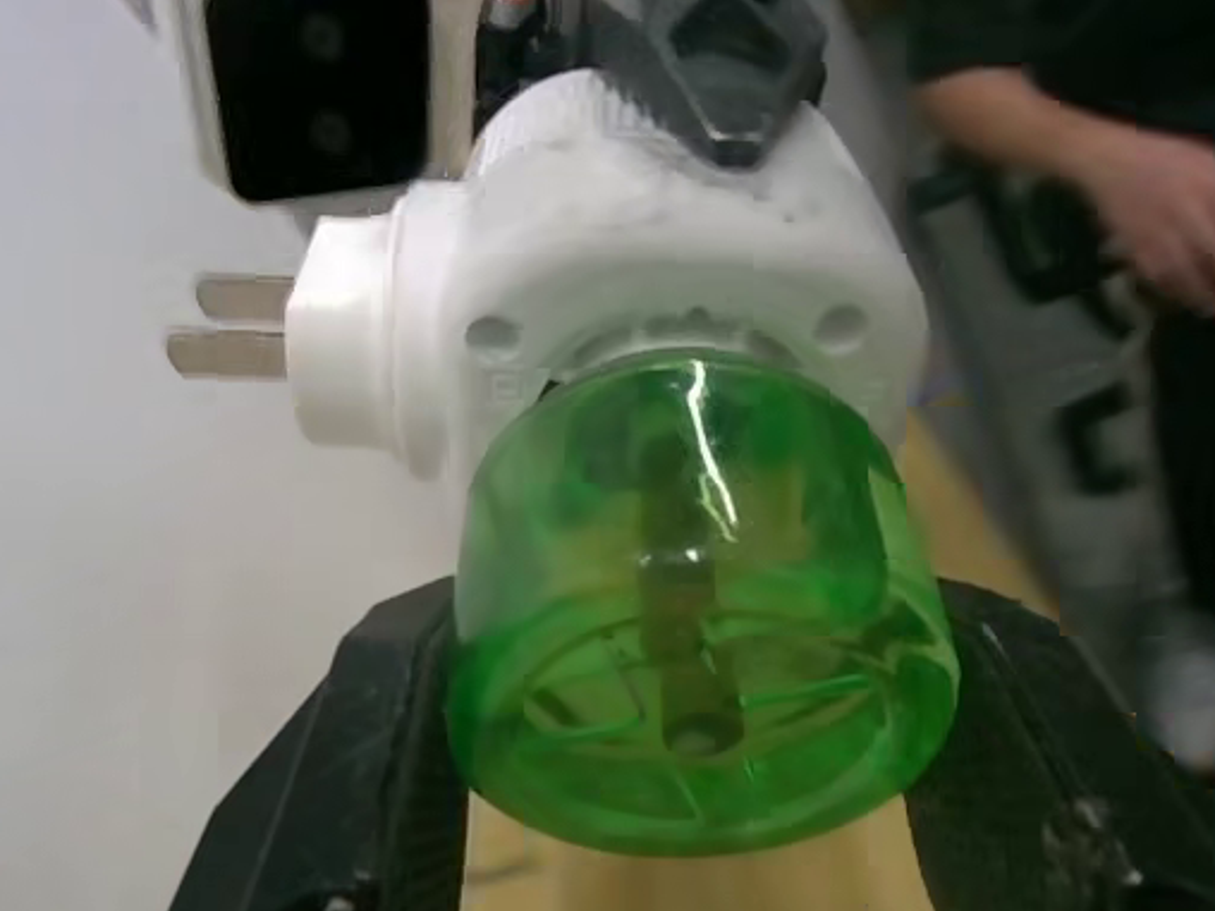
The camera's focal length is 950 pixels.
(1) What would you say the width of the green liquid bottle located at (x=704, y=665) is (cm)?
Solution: 3.9 centimetres
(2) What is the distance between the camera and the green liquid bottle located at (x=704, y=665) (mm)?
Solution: 71 millimetres
